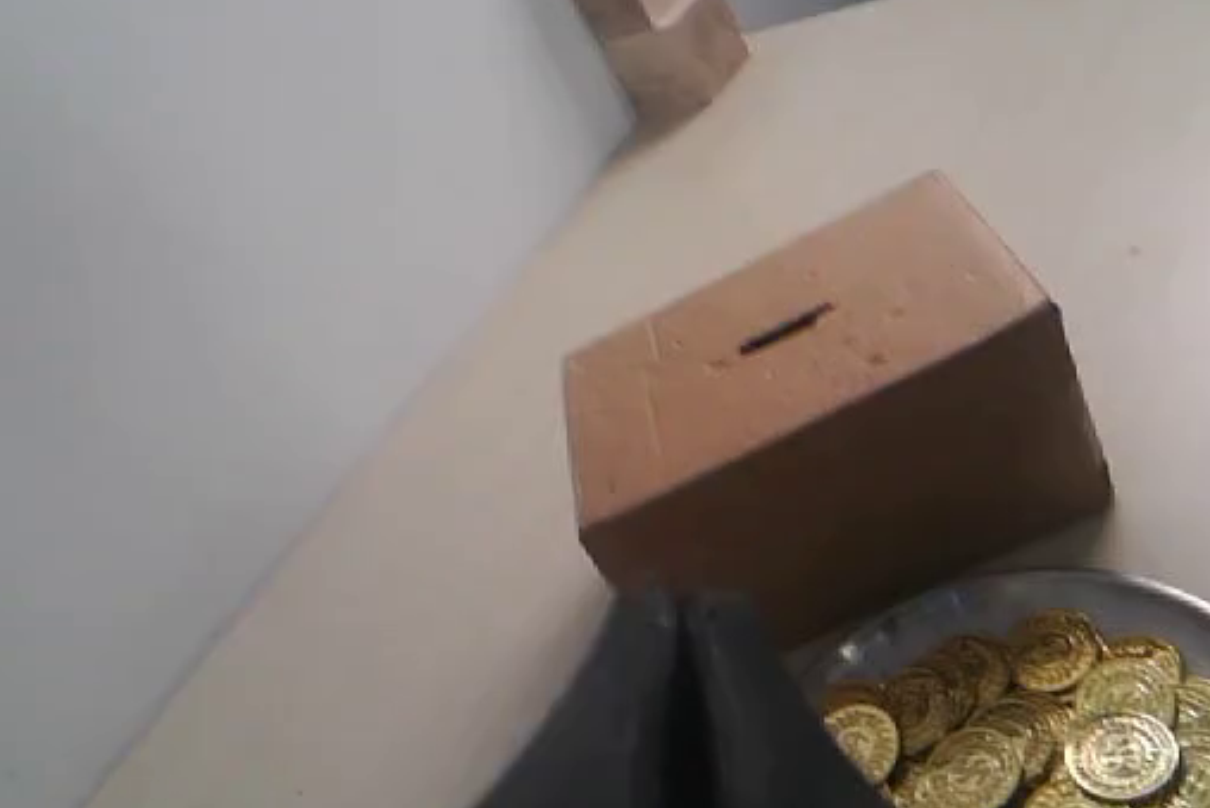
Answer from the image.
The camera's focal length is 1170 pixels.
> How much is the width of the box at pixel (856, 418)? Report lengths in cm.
I'd put it at 19.1 centimeters.
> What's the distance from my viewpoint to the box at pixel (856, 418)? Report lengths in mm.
Around 426 millimeters.
